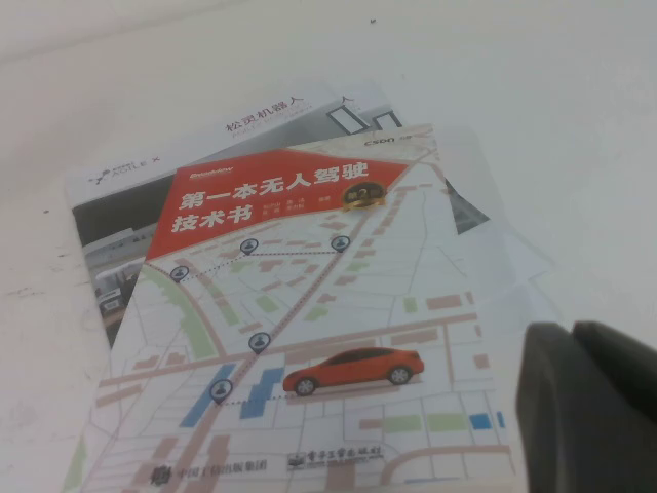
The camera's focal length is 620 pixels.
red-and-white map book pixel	x=298, y=339
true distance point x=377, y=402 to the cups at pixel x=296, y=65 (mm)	No cups in view.
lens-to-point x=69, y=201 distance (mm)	464
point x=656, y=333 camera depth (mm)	267
